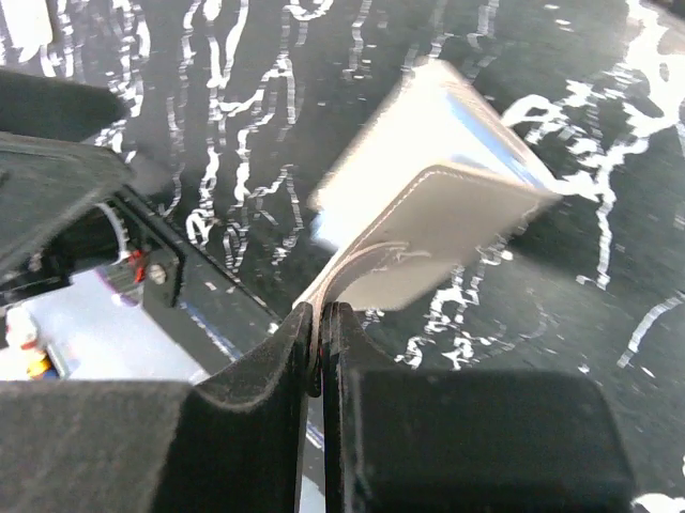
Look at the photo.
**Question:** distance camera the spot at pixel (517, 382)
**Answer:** 3.4 centimetres

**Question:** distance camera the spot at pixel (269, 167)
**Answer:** 28.8 centimetres

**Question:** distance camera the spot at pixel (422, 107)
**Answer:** 17.6 centimetres

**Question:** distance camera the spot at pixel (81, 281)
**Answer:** 54.7 centimetres

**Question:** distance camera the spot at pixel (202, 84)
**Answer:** 30.3 centimetres

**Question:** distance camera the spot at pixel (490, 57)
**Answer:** 18.8 centimetres

